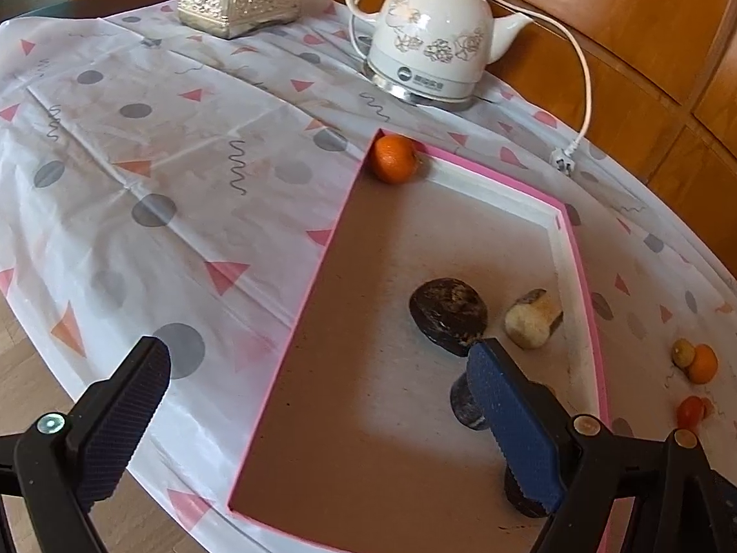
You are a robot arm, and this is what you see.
For my lab report, what is the width of the orange at (393, 161)? Answer: roughly 37 millimetres
camera to the orange at (393, 161) distance pls Answer: roughly 291 millimetres
Range to the pink-rimmed tray? Answer: roughly 159 millimetres
